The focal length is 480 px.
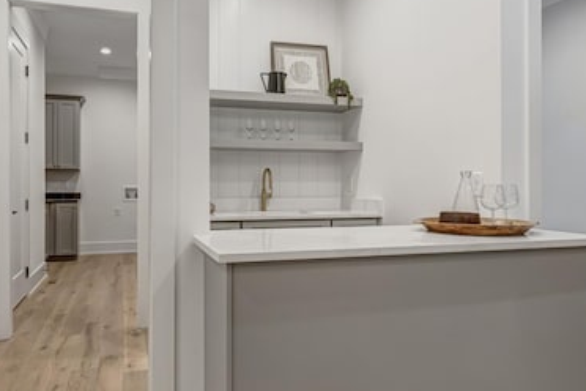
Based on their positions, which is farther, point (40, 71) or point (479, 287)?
point (40, 71)

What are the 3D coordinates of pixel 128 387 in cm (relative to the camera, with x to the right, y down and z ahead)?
(-88, 101, 249)

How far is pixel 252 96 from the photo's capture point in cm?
353

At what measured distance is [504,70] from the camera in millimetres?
2458

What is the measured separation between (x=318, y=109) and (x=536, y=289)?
2.41 meters

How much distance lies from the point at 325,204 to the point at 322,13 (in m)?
1.63

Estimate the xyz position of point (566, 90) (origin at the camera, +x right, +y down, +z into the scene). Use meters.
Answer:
(2.34, -0.91, 4.29)

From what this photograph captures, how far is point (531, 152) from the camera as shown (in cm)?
250

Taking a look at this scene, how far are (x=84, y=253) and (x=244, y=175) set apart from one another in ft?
13.8

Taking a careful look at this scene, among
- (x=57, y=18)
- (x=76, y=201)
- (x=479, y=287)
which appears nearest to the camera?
(x=479, y=287)

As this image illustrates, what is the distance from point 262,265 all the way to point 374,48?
2.61m

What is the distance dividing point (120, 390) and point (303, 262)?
1528mm

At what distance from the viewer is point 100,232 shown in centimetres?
699

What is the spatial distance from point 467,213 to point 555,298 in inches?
17.8

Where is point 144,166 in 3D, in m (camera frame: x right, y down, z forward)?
(-1.12, -0.22, 3.48)

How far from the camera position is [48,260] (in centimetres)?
626

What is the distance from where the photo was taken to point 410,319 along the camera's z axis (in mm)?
1690

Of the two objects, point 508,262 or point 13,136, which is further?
point 13,136

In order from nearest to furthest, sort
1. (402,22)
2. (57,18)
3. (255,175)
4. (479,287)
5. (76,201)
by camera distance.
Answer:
(479,287), (402,22), (255,175), (57,18), (76,201)

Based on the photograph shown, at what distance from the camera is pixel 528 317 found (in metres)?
1.88

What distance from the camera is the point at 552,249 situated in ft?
6.30

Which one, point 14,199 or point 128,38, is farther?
point 128,38

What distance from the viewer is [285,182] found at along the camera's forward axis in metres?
3.97
